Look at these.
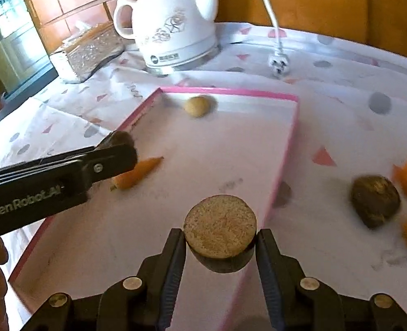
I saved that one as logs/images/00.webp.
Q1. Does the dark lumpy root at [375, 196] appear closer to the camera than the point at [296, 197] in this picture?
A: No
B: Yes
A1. B

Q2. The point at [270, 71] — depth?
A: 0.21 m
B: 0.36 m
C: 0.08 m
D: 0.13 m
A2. B

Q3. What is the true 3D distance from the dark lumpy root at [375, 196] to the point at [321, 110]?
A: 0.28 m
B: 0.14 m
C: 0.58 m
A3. B

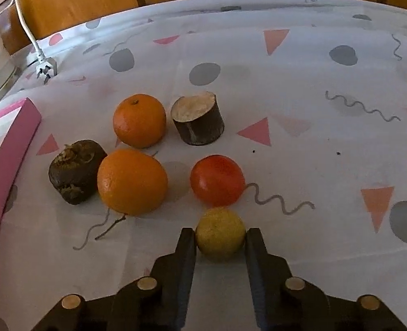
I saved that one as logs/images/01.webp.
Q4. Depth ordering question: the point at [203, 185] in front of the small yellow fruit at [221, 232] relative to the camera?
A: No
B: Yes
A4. A

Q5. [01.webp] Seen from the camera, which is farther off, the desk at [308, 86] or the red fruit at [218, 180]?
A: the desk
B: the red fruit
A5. A

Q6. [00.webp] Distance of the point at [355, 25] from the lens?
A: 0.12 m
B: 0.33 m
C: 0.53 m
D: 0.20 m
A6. B

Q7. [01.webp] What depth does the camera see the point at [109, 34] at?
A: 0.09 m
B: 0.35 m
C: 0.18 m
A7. B

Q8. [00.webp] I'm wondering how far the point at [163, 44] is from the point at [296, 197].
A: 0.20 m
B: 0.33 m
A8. B

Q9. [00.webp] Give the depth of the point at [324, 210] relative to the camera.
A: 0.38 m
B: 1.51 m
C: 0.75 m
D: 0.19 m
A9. D

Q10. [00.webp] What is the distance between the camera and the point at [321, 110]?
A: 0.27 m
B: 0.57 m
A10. A

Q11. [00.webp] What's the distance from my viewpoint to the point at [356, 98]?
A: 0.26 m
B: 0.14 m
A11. A

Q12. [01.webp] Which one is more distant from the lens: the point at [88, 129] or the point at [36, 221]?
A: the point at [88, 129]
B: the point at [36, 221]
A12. A

